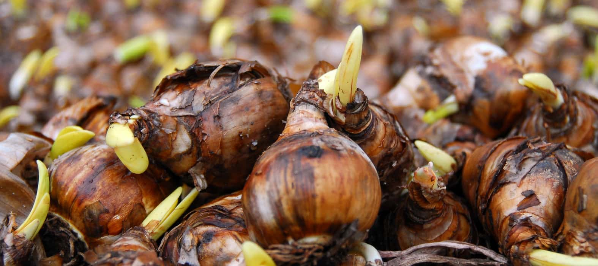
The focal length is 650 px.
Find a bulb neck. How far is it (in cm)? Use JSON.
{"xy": [306, 110], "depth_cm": 21.8}
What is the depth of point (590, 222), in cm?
19.9
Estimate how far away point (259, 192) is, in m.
0.192
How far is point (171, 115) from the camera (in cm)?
22.6
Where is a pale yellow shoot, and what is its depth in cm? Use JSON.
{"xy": [349, 67], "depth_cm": 20.9}
